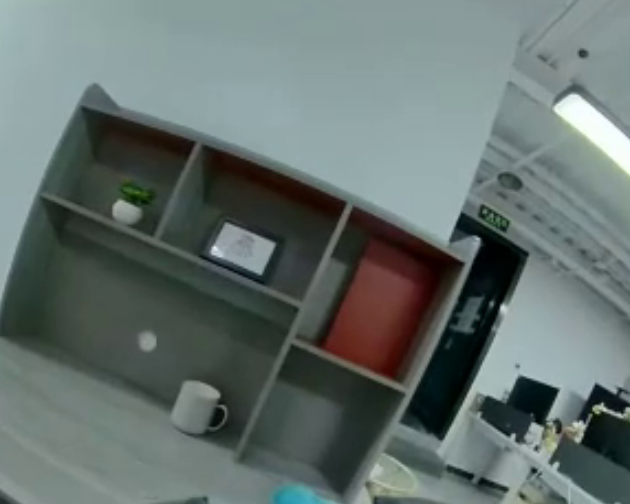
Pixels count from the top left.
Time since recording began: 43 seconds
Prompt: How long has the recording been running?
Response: The recording has been running for 43 seconds.

Prompt: So how far away from us is the spot at column 364, row 36 in this picture (cm)?
Response: 83.7 cm

Prompt: Compared with the spot at column 498, row 452, is the spot at column 148, row 324 farther from the camera?
Response: Nope

Prompt: Need the closer of the spot at column 476, row 214 and the spot at column 34, row 500 to the camera.
Response: The spot at column 34, row 500

Prompt: Can you tell me whether the spot at column 538, row 436 or the red panel at column 382, row 307 is closer to the camera?
Response: The red panel at column 382, row 307

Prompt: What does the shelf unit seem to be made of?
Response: Grey wood or wood-look board

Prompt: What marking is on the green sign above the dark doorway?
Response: It has pale lettering or symbols on a green background.

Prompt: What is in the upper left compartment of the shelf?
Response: A small green plant in a white pot

